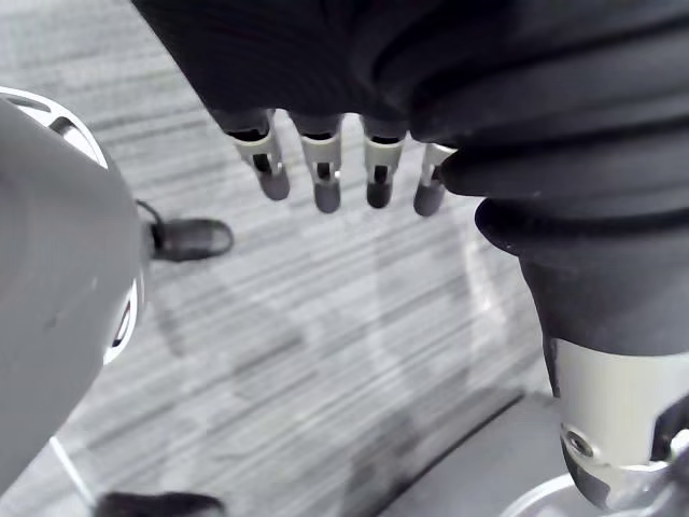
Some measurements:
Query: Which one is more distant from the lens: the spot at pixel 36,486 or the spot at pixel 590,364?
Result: The spot at pixel 36,486.
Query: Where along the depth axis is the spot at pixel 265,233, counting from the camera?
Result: Roughly 0.576 metres.
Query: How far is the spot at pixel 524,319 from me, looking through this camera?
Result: Roughly 0.773 metres.
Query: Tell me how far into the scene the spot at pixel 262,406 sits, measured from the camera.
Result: Roughly 0.569 metres.
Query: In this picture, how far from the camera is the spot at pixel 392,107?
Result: Roughly 0.074 metres.
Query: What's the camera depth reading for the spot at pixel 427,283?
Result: Roughly 0.685 metres.
